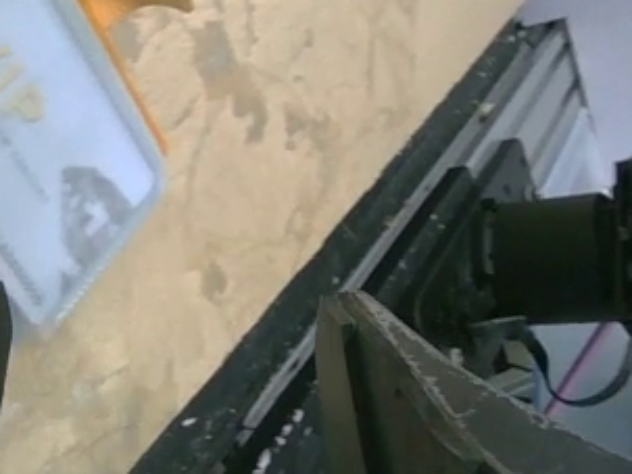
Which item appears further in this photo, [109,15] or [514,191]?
[514,191]

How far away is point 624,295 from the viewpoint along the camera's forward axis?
1.363 ft

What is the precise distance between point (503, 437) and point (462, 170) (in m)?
0.40

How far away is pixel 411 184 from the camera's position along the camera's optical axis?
0.43m

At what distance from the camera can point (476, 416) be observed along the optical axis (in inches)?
3.70

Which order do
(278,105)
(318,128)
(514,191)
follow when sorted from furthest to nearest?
(514,191)
(318,128)
(278,105)

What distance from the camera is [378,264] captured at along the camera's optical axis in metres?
0.39

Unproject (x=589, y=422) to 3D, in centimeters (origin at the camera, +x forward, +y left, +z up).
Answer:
(62.7, -17.7, -12.1)

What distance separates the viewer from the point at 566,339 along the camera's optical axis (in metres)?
0.48

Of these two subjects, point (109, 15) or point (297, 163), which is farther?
point (297, 163)

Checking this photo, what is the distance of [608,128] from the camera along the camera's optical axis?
2.411ft

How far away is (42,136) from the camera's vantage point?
0.663 feet

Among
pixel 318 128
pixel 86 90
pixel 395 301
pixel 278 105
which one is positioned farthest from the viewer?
pixel 395 301

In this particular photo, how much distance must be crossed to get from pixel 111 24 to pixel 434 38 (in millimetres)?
263

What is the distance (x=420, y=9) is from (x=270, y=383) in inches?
9.46

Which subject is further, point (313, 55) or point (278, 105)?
point (313, 55)

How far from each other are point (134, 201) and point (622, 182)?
0.930ft

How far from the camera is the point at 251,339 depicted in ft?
1.01

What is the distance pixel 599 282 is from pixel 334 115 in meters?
0.15

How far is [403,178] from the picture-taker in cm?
43.0

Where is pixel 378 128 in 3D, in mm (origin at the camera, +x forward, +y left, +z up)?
(411, -27, 50)

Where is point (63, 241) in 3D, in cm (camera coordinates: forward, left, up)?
(20.7, 6.0, -0.1)
